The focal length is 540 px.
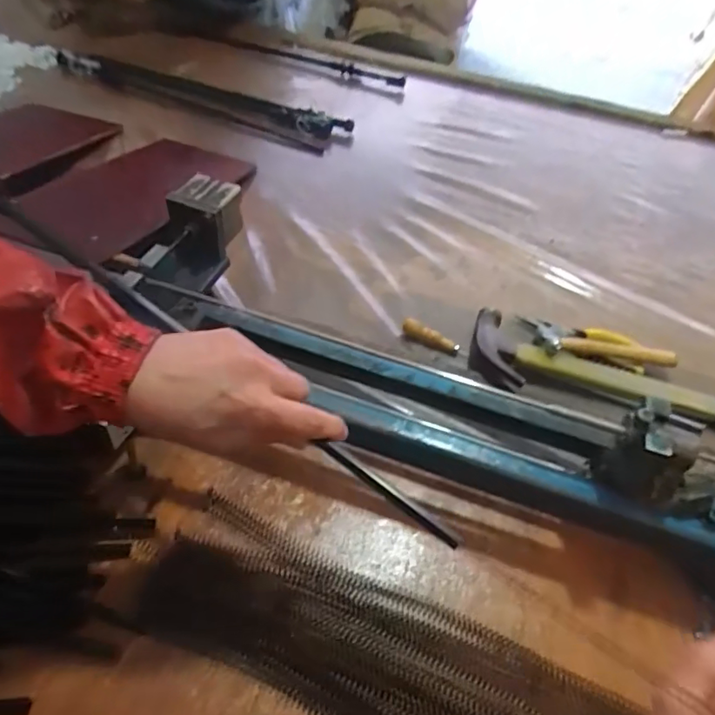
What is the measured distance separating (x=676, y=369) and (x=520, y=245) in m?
0.285

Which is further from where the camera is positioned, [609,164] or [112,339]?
[609,164]

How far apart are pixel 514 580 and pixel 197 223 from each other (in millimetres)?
458

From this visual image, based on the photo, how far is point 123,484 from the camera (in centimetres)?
51.2

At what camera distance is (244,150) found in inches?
39.06

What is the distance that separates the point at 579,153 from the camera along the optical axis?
37.83 inches

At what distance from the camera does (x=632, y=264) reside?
0.802 meters

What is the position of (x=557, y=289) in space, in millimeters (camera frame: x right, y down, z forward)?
(275, -94, 748)

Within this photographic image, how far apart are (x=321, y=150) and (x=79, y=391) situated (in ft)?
2.600

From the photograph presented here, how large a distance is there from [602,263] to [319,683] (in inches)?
26.23

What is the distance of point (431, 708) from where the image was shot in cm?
41.4

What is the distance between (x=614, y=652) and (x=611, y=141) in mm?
899

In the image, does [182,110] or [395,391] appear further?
[182,110]

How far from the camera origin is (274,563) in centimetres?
47.9

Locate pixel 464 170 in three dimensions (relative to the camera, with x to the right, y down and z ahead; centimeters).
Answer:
(19.0, -33.0, 96.2)

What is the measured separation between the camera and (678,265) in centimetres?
82.7

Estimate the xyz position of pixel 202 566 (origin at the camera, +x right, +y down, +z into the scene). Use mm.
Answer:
(-134, 180, 468)

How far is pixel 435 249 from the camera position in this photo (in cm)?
78.9

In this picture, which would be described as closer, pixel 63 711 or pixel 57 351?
pixel 57 351

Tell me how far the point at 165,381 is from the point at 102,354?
0.039 m

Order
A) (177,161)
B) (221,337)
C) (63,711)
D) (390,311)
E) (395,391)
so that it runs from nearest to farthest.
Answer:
(221,337) < (63,711) < (395,391) < (390,311) < (177,161)

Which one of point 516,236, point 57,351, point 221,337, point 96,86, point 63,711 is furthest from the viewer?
point 96,86

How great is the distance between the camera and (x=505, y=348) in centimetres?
63.5
